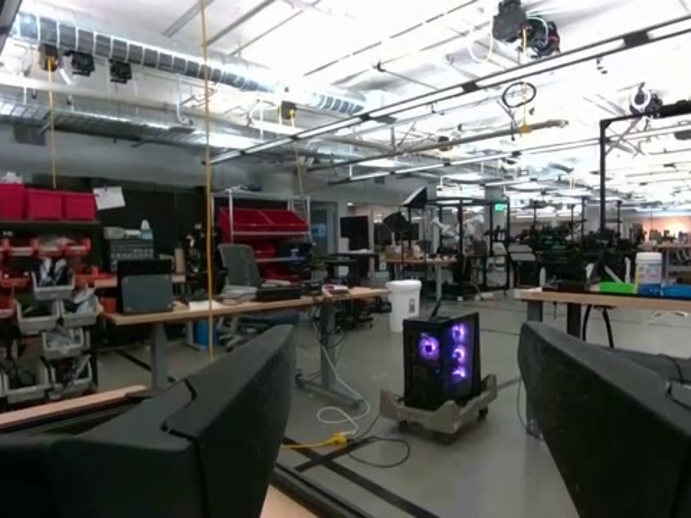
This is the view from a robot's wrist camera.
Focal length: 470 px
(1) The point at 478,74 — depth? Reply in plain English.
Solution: The depth is 3.76 meters.
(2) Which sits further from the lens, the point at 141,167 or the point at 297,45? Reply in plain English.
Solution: That's the point at 141,167.
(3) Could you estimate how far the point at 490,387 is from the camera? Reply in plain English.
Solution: 2.45 meters from the camera.
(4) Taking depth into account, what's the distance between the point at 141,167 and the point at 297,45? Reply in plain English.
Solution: Roughly 1.89 meters.
